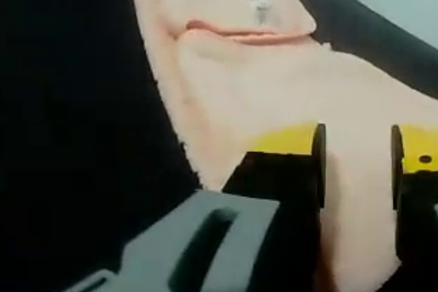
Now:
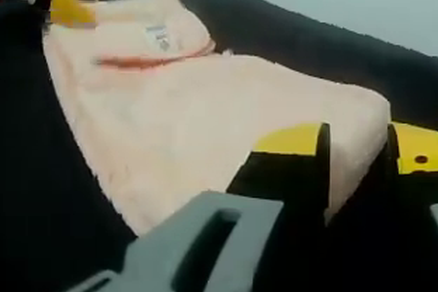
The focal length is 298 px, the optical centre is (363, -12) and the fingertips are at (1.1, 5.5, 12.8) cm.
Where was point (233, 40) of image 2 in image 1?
[336, 35]
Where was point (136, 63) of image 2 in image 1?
[232, 30]
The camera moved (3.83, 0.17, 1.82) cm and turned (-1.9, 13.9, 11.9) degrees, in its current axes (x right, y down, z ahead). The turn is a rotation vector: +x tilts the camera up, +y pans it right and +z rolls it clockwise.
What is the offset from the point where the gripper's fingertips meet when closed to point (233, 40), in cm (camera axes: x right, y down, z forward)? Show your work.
Match in image 1: (336, 35)
Lens distortion: too large to triangulate
Estimated depth ≈ 32.7 cm
Right of the camera ≈ -15.5 cm
Down from the camera ≈ 6.2 cm
Offset = (right, down, depth) - fingertips = (-15.5, 6.2, 32.7) - (1.1, 5.5, 12.8) = (-16.6, 0.7, 19.9) cm
If I closed now, would that point be between the fingertips? no
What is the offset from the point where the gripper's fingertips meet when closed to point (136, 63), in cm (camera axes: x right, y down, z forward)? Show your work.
Match in image 1: (232, 30)
Lens distortion: too large to triangulate
Estimated depth ≈ 18.0 cm
Right of the camera ≈ -18.0 cm
Down from the camera ≈ 6.0 cm
Offset = (right, down, depth) - fingertips = (-18.0, 6.0, 18.0) - (1.1, 5.5, 12.8) = (-19.1, 0.5, 5.2) cm
If I closed now, would that point be between the fingertips? no
